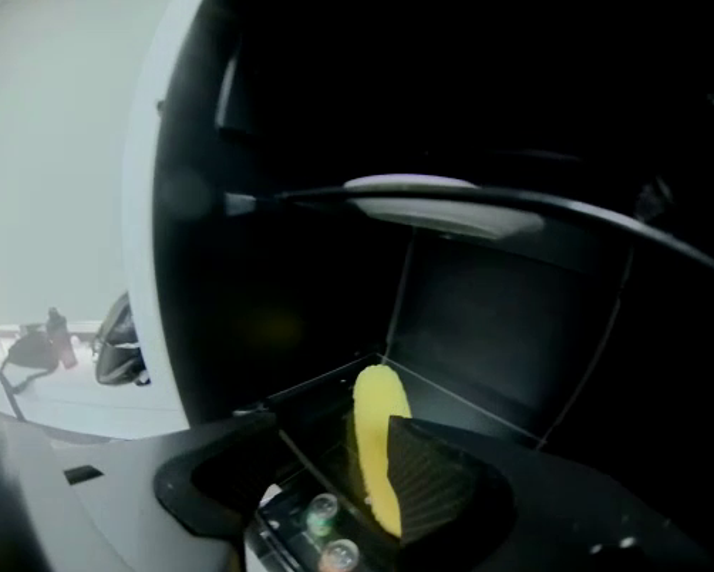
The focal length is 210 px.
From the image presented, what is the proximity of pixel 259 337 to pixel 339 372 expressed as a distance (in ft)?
0.47

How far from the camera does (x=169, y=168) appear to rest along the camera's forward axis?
101mm

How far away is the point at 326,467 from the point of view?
5.89 inches

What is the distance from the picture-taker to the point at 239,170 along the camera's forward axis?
0.13m

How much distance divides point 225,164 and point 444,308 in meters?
0.30

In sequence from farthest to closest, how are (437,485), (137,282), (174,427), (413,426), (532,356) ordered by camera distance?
(532,356) → (174,427) → (137,282) → (413,426) → (437,485)

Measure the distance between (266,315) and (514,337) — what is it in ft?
0.98

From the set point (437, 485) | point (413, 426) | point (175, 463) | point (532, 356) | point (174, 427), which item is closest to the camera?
point (175, 463)

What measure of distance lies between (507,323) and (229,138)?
0.35 meters

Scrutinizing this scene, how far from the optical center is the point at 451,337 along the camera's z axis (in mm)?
298

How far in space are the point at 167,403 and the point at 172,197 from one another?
17.2 centimetres

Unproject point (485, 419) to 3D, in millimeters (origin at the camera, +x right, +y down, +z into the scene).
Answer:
(194, 188, 258)

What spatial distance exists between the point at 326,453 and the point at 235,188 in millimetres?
242

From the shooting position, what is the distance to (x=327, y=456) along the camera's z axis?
0.16m

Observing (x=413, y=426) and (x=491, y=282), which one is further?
(x=491, y=282)

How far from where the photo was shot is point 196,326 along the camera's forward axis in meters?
0.14

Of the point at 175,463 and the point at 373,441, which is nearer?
the point at 175,463

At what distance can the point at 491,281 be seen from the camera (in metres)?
0.27

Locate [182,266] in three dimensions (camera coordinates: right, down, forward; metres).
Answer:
(-0.120, -0.016, 0.123)

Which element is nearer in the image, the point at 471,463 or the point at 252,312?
the point at 471,463

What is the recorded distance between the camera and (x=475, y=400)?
0.889ft

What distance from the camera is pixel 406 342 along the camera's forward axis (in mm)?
338

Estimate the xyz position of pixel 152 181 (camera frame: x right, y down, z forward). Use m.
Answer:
(-0.125, -0.070, 0.096)
